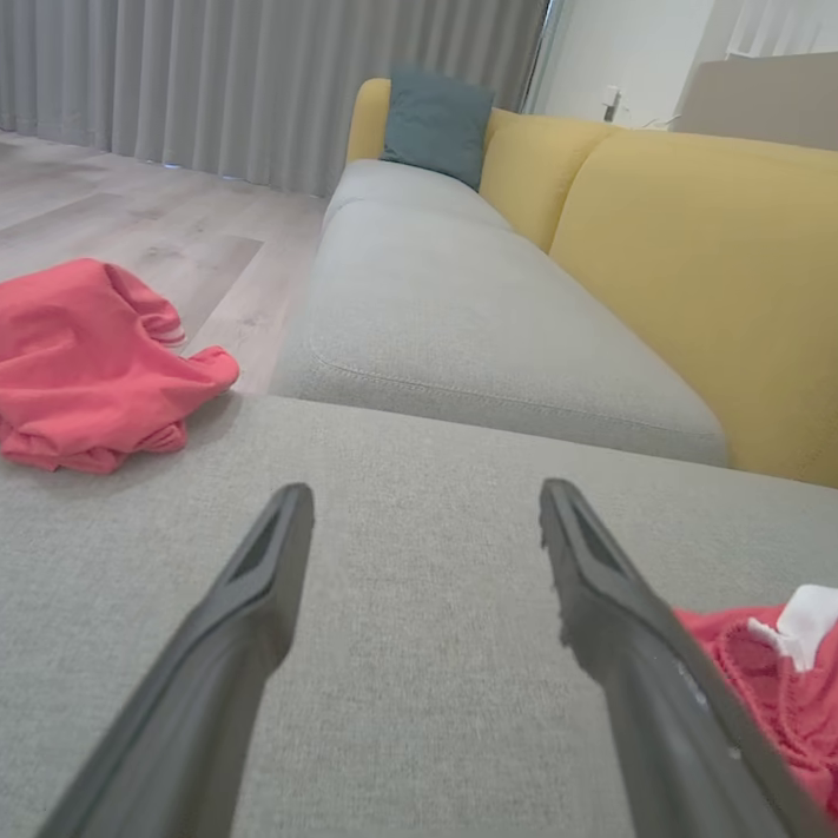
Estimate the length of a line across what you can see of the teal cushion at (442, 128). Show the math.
Real span ~ 43.0 cm
Edge pixels: (388, 115), (483, 138)
Span in pixels = sqrt((483 - 388)**2 + (138 - 115)**2) = 98 px
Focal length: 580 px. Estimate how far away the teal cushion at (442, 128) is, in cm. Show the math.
Distance = focal length * real span / span in pixels = 580 * 43.0 / 98 = 254.5 cm
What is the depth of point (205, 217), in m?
2.423
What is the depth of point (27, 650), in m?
0.217
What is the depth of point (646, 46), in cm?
190.7
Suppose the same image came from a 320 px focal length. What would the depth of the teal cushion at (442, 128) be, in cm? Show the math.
Distance = focal length * real span / span in pixels = 320 * 43.0 / 98 = 140.4 cm
